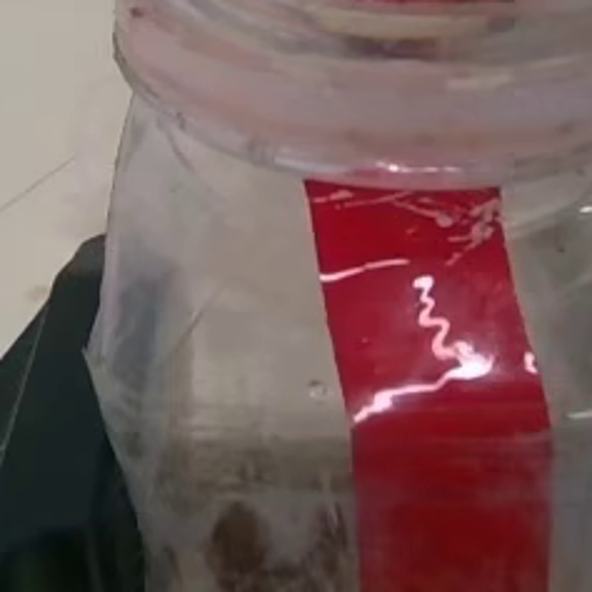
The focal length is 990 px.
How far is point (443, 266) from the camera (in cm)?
6.1
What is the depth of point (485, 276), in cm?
6.1
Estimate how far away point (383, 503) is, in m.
0.06
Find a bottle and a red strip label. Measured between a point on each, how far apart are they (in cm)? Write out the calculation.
Bottle: at (410, 363), depth ≈ 5.8 cm
Red strip label: at (443, 400), depth ≈ 5.7 cm
Difference in the image plane ≈ 0.3 cm
Depth difference = 5.8 - 5.7 = 0.1 cm
Total distance = sqrt(difference in the image plane^2 + depth difference^2) = sqrt(0.3^2 + 0.1^2) = 0.3 cm
